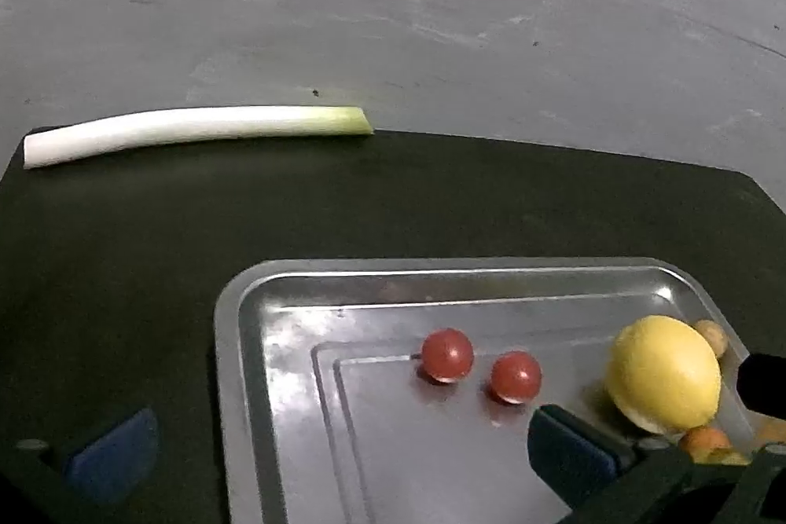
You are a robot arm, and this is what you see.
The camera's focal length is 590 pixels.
<question>So how far away from us is the white leek stalk in this picture?
1. 369 millimeters 2. 617 millimeters 3. 220 millimeters</question>
<answer>1</answer>
<question>Can the hand, opened 11 millimeters, get around one of the tomatoes?
1. No 2. Yes</question>
<answer>1</answer>
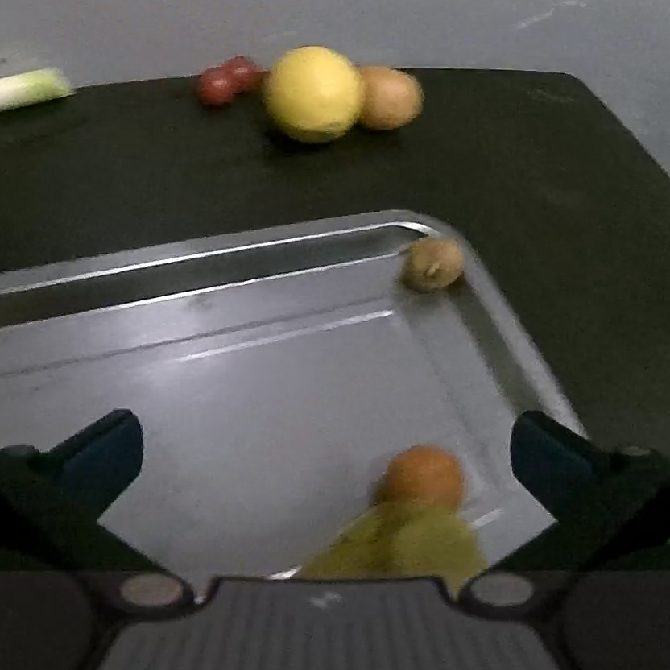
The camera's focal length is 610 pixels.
<question>So how far away from us is the kiwi in this picture?
1. 279 millimeters 2. 464 millimeters</question>
<answer>1</answer>
